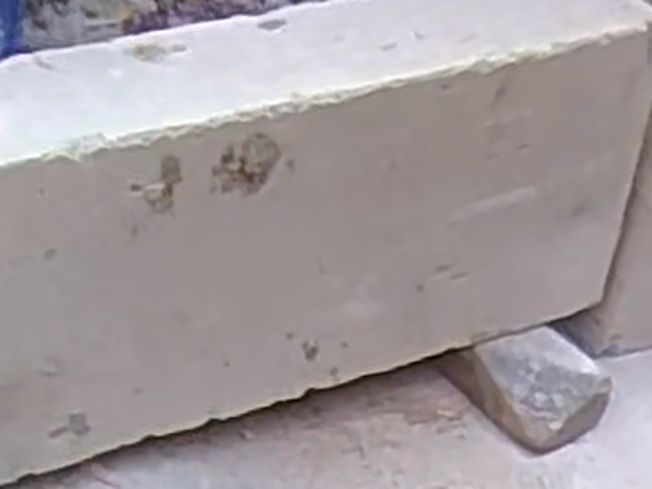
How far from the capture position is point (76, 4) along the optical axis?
123.2 centimetres

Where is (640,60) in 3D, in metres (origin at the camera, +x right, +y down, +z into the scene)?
(0.175, -0.102, 0.733)

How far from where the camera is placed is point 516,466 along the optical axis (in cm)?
76.8

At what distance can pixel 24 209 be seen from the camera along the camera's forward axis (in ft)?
1.962

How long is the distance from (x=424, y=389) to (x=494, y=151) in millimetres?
169

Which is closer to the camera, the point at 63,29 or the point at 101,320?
the point at 101,320

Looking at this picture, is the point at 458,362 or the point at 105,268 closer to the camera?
the point at 105,268

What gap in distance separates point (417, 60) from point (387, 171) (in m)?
0.060

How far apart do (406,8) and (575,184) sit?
0.146m

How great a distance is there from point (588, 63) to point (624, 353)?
23.0cm

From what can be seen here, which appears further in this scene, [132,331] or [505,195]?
[505,195]

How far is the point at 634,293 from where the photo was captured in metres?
0.842

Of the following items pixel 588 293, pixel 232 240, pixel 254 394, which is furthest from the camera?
pixel 588 293

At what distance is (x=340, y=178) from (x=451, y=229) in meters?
0.092

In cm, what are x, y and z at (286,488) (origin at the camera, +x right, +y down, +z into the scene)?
(-2.3, 14.2, 73.6)

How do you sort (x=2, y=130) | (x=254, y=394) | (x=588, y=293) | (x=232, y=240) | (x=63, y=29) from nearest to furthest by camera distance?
(x=2, y=130)
(x=232, y=240)
(x=254, y=394)
(x=588, y=293)
(x=63, y=29)

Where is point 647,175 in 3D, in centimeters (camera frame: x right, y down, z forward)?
(19.5, -4.1, 78.9)

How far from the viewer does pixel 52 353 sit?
650 millimetres

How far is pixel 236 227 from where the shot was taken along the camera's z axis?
2.165 feet

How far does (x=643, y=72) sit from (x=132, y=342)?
1.069 ft

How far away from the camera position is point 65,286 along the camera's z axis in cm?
63.3

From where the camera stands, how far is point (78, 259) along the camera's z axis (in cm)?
62.8

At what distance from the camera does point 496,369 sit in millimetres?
794
